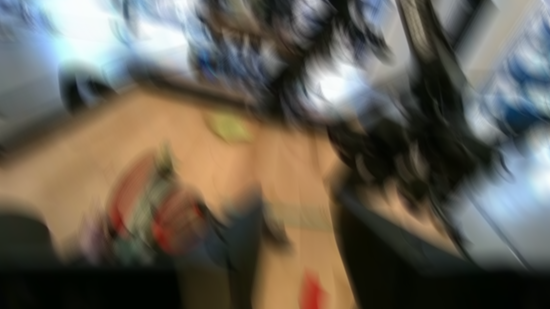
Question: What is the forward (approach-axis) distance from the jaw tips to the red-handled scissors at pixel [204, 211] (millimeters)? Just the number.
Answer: 94

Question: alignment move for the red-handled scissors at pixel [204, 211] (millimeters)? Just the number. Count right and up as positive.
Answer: -67, -59

